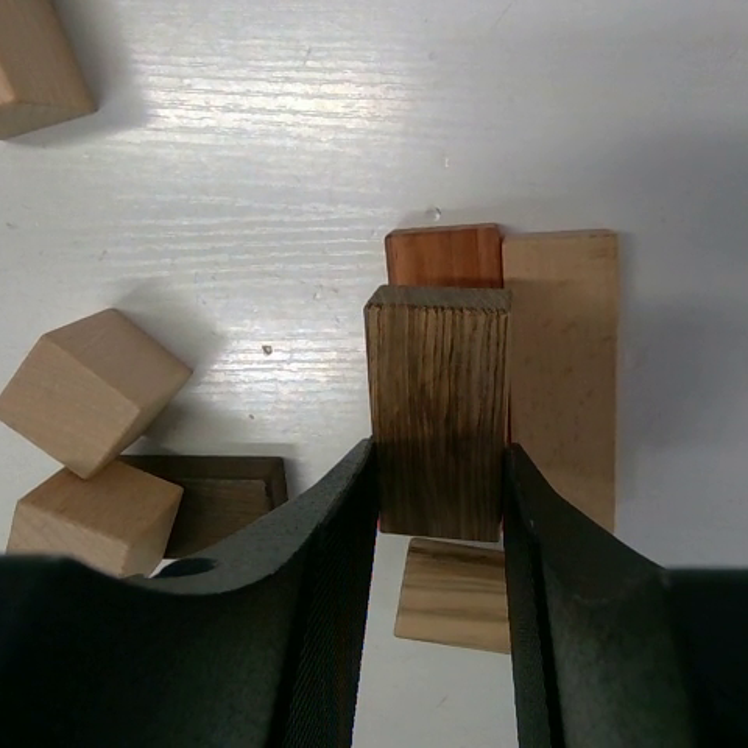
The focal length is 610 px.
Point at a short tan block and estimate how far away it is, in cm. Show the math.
Pixel: (95, 381)
Edge pixels: (42, 448), (138, 329)
Span in the image = √((138 - 42)² + (448 - 329)²) = 153 px
Real span ≈ 4.0 cm
Distance from the camera = focal length × real span / span in the image = 610 × 4.0 / 153 = 15.9 cm
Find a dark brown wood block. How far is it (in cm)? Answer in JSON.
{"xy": [438, 342], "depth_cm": 12.3}
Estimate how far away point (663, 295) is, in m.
0.170
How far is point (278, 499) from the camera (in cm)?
18.7
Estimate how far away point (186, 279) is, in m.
0.174
